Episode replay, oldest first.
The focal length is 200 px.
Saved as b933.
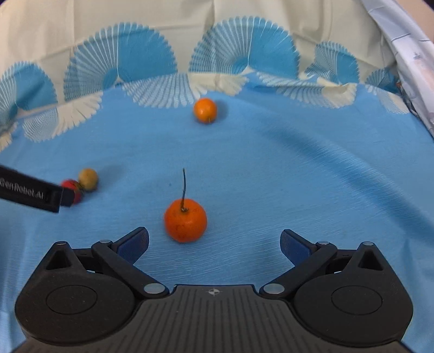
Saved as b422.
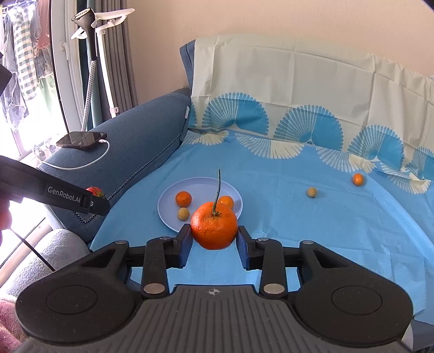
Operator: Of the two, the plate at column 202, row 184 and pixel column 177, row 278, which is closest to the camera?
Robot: Pixel column 177, row 278.
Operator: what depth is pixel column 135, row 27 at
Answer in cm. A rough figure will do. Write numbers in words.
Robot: Eighty-four centimetres.
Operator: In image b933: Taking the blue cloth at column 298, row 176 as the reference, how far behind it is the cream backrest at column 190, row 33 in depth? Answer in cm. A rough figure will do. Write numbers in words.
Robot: Thirteen centimetres.
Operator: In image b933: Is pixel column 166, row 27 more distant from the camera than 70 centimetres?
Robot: Nope.
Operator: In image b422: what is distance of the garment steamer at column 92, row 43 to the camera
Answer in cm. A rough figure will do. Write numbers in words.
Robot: Sixty-one centimetres.
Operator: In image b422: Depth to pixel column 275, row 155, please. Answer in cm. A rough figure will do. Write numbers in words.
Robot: Sixty-eight centimetres.
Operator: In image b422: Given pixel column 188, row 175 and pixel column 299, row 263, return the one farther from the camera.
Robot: Pixel column 188, row 175.
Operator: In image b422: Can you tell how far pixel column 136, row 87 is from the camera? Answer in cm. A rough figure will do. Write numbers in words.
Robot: One hundred seven centimetres.
